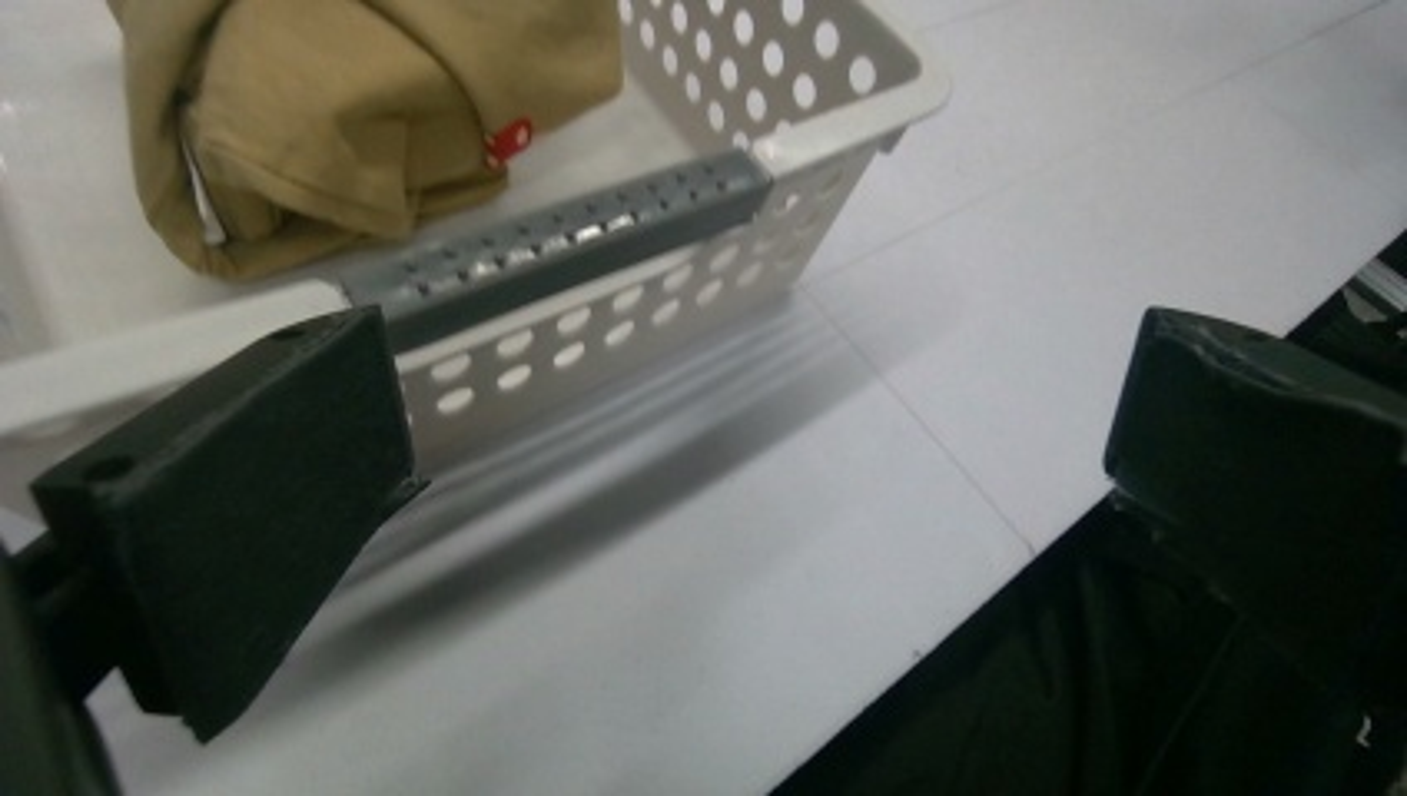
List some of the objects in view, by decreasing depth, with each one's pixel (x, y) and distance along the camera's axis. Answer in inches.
1. white plastic laundry basket: [738, 134], 9.1 in
2. tan cloth garment: [267, 137], 5.7 in

